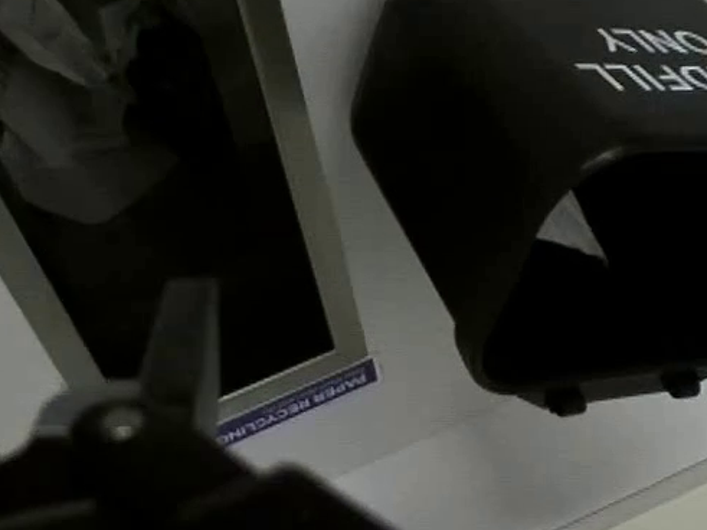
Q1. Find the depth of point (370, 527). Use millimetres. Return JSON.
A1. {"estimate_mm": 93}

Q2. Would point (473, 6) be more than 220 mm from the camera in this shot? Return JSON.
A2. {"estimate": true}

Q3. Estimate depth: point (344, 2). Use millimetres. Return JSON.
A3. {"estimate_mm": 467}

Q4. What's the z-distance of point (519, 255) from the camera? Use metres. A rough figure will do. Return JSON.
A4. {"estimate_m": 0.37}

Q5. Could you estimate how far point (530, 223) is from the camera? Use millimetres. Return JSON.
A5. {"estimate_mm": 367}

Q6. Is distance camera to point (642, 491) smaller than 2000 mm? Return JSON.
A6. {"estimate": true}

